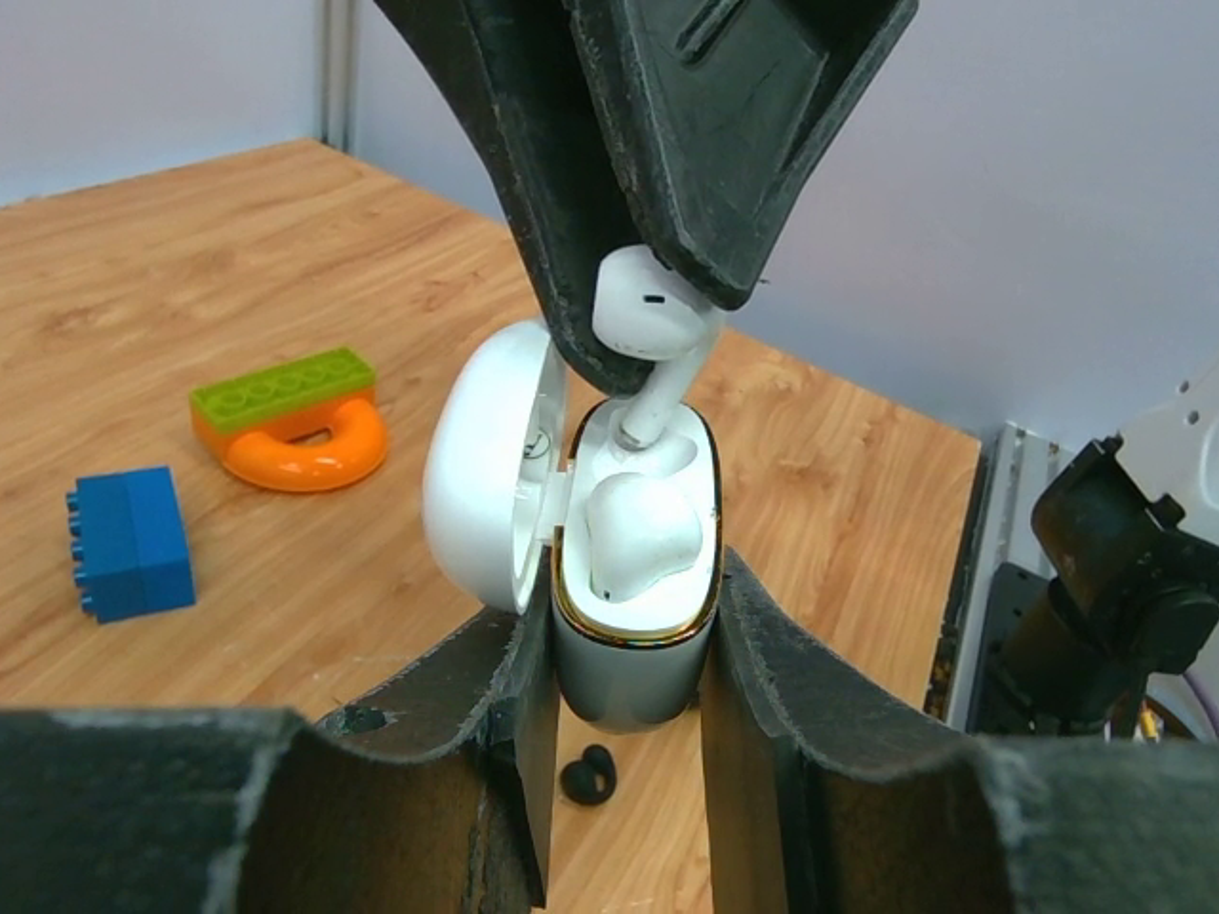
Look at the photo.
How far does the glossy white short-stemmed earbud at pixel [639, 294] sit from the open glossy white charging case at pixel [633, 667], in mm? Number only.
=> 47
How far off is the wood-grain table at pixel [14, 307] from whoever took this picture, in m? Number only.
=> 0.502
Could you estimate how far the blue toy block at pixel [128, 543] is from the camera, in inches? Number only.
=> 13.9
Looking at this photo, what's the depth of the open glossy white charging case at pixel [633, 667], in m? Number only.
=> 0.102
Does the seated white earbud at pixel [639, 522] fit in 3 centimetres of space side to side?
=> yes
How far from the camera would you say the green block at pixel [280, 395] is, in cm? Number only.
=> 45.6
